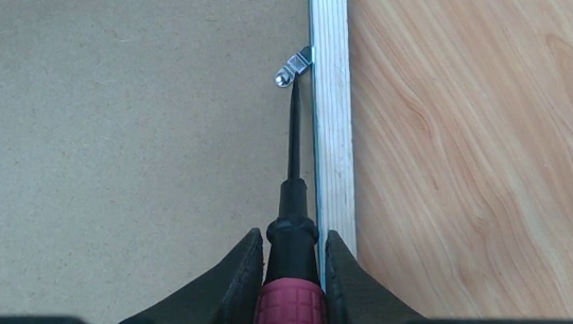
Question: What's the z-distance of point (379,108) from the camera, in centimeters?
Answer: 21.6 centimetres

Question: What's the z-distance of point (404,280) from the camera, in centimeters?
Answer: 21.0 centimetres

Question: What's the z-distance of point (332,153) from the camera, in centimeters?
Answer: 20.0 centimetres

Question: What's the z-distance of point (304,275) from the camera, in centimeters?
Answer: 12.3 centimetres

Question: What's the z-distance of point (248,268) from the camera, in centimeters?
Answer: 11.2 centimetres

